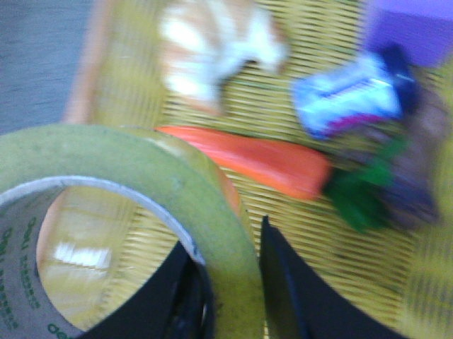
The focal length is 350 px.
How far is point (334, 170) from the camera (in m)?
0.271
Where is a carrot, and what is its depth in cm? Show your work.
Position in the image: (290, 167)
Edge pixels: (185, 126), (325, 182)
Size in pixels = √((325 − 185)² + (182 − 126)²) = 151 px
Physical size ≈ 11.4 cm
Depth = focal length × physical size / size in pixels = 350 × 11.4 / 151 = 26.4 cm
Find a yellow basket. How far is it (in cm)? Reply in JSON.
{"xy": [393, 273], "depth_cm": 26.7}
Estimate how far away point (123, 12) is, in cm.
25.6
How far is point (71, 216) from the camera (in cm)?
24.2
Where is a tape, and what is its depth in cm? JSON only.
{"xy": [154, 169], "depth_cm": 9.9}
